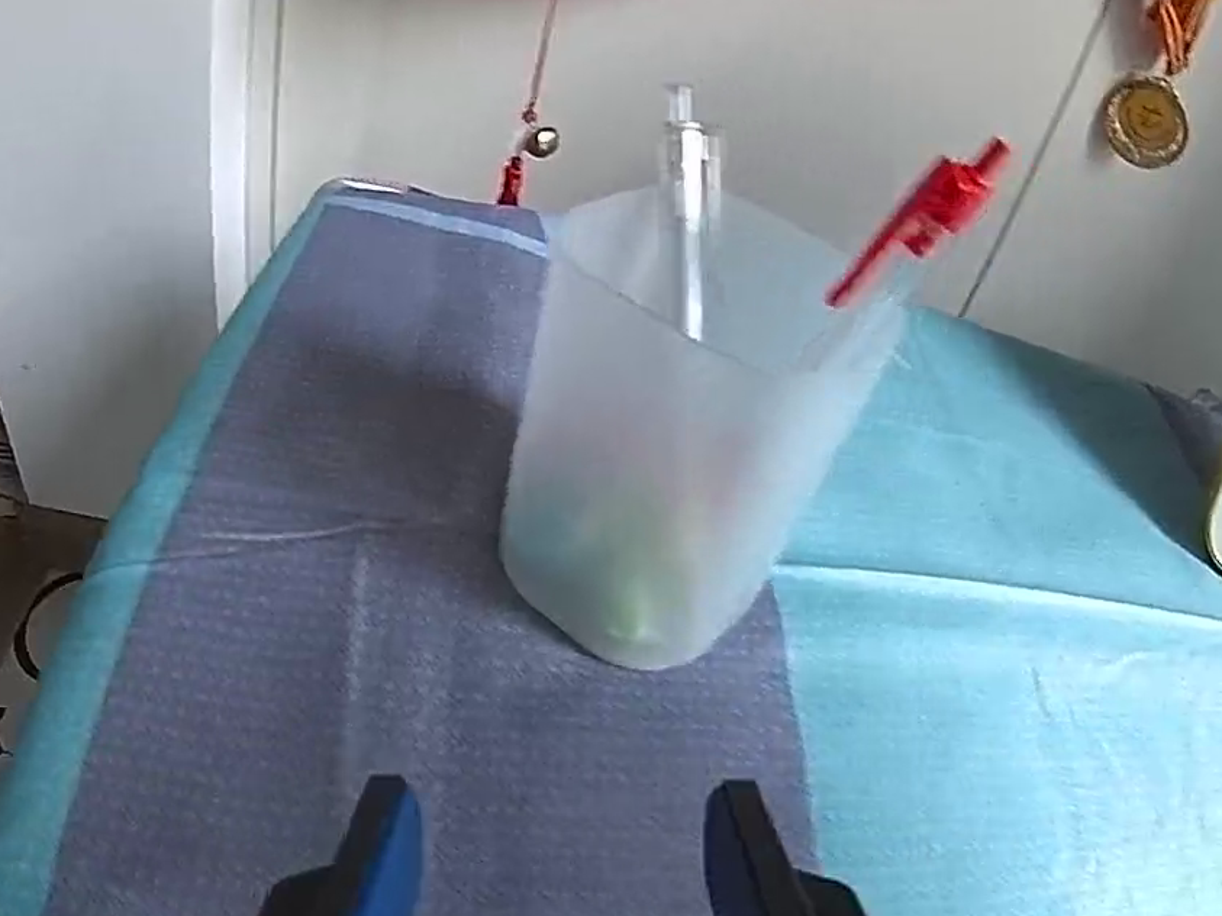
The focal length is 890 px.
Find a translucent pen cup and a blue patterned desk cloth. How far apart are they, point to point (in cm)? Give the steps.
Translucent pen cup: pixel (670, 461), depth: about 17.6 cm
Blue patterned desk cloth: pixel (1000, 703), depth: about 24.1 cm
Offset across the image: about 12.3 cm
Depth offset = 24.1 - 17.6 = 6.5 cm
Straight-line distance = sqrt(offset across the image^2 + depth offset^2) = sqrt(12.3^2 + 6.5^2) = 13.9 cm
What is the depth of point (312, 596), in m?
0.215
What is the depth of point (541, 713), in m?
0.209
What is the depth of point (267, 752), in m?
0.186
